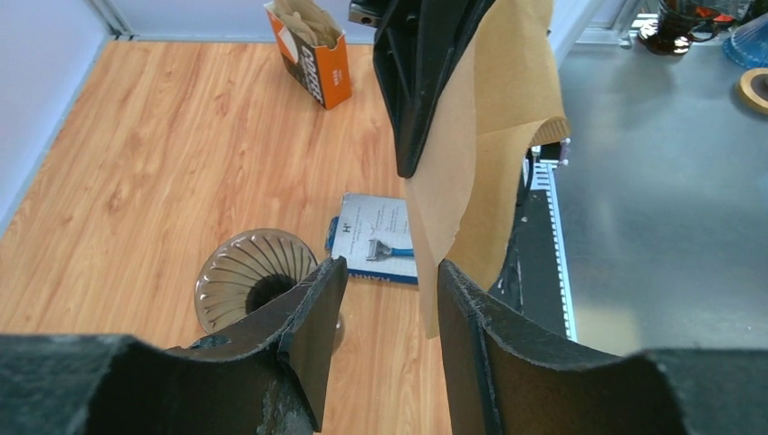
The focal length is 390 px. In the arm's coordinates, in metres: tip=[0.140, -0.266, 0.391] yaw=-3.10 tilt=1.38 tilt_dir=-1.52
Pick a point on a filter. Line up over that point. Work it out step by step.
Filter: at (263, 262)
Going straight down, the gripper lands at: (407, 379)
Error right in the image ≈ -0.136 m
Error up in the image ≈ 0.089 m
Image right, in the arm's axes = (cos(yaw), sin(yaw)) = (cos(-3.10), sin(-3.10)) = (-0.999, -0.042)
Image up, in the arm's axes = (-sin(yaw), cos(yaw)) = (0.042, -0.999)
Move = error right · image right + error up · image up = -0.136 · (-0.999, -0.042) + 0.089 · (0.042, -0.999) = (0.140, -0.083) m
Target = tip + move = (0.140, -0.266) + (0.140, -0.083) = (0.280, -0.349) m
Distance to move = √(0.140² + (-0.083)²) = 0.163 m
Lined up to begin with (within 0.02 m)? 0.163 ≥ 0.02, so no
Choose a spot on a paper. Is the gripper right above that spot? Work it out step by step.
Paper: at (500, 117)
Going straight down, the gripper lands at: (407, 379)
Error right in the image ≈ 0.041 m
Error up in the image ≈ 0.041 m
Image right, in the arm's axes = (cos(yaw), sin(yaw)) = (cos(-3.10), sin(-3.10)) = (-0.999, -0.042)
Image up, in the arm's axes = (-sin(yaw), cos(yaw)) = (0.042, -0.999)
Move = error right · image right + error up · image up = 0.041 · (-0.999, -0.042) + 0.041 · (0.042, -0.999) = (-0.039, -0.043) m
Target = tip + move = (0.140, -0.266) + (-0.039, -0.043) = (0.101, -0.309) m
Distance to move = √((-0.039)² + (-0.043)²) = 0.058 m
Lined up (within 0.02 m)? 0.058 ≥ 0.02, so no
